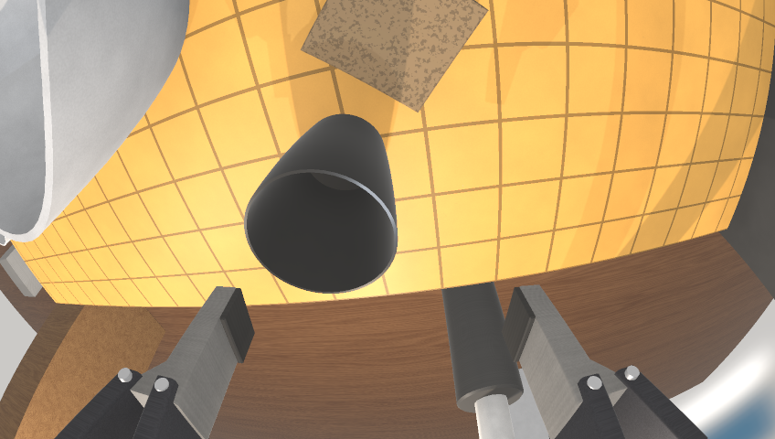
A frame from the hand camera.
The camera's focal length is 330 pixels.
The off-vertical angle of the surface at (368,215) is 5°.
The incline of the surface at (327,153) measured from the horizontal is 88°.
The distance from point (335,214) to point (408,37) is 10.5 centimeters.
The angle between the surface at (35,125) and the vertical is 14°.
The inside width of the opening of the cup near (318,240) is 6.0 centimeters.
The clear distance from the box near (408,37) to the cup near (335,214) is 2.1 centimeters.
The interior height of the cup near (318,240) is 8.1 centimeters.
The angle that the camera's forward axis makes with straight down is 35°.
